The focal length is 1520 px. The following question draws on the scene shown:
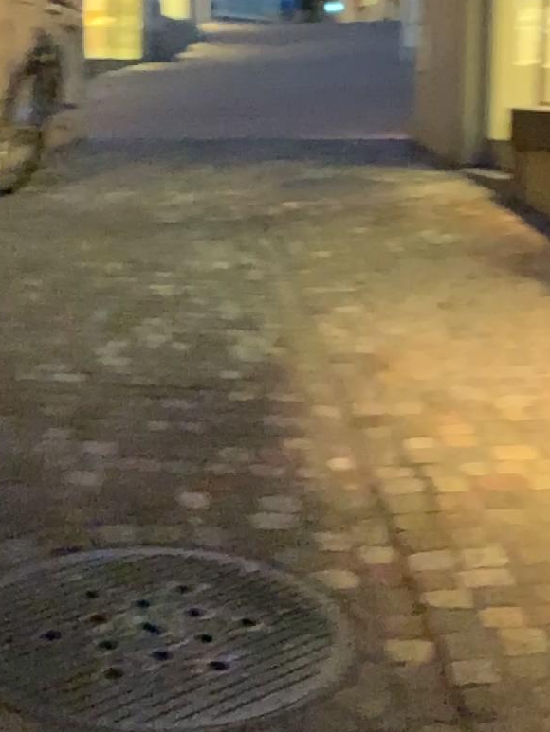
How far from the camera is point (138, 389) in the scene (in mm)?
4120

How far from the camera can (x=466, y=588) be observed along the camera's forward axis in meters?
2.99

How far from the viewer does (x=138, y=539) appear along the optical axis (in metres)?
3.14

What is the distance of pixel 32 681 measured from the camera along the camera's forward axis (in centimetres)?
257

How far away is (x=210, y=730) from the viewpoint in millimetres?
2444

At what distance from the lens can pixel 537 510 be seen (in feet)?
11.0
